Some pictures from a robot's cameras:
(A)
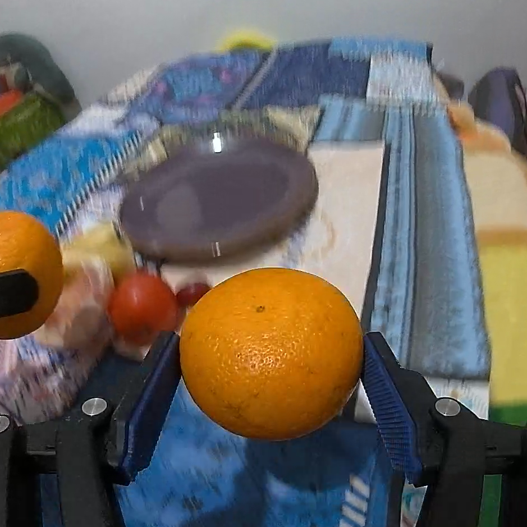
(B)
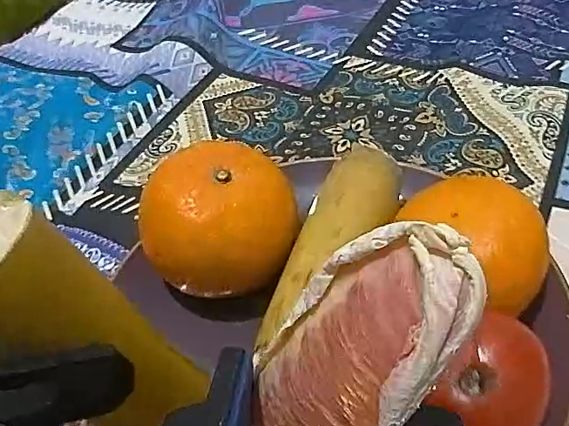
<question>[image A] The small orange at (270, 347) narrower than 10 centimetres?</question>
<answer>Yes</answer>
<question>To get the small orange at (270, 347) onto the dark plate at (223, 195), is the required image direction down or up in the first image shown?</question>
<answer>Up</answer>
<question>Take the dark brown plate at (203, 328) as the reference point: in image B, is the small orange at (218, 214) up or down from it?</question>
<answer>Up</answer>
